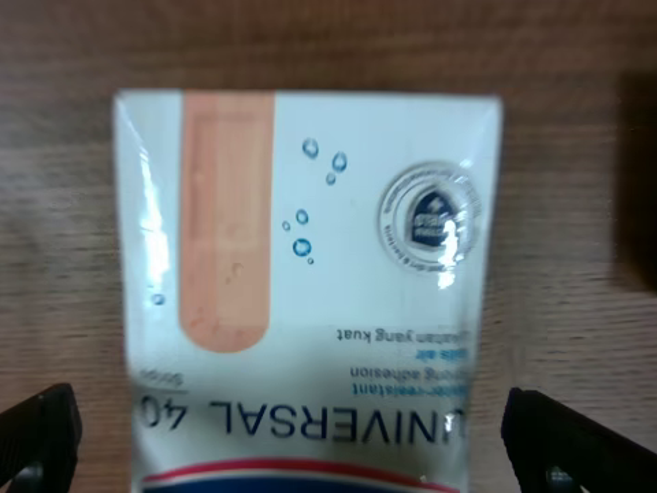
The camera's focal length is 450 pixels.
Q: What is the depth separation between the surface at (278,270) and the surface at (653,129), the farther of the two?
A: Measured from the camera, the surface at (653,129) sits behind the surface at (278,270) by 4.3 cm.
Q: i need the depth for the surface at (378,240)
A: The estimated depth of the surface at (378,240) from the camera is 9.2 cm.
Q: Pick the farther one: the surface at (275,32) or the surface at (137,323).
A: Looking at the surface at (275,32) and the surface at (137,323), the one further back is the surface at (275,32).
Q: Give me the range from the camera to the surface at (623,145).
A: The camera is separated from the surface at (623,145) by 13.5 cm.
